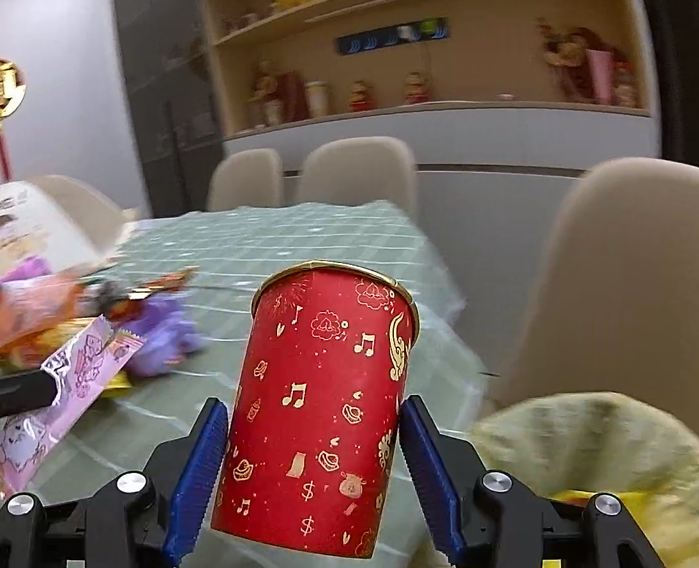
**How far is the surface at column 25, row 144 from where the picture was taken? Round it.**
149 cm.

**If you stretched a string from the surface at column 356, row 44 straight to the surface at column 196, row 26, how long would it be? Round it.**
77 cm.

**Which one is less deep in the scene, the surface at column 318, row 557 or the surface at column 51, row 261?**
The surface at column 318, row 557.

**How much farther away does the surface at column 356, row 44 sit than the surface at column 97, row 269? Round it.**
84 cm.

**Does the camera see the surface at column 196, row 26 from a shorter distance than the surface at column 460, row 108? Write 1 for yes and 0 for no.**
0

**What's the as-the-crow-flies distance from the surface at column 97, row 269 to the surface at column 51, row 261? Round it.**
9 cm.

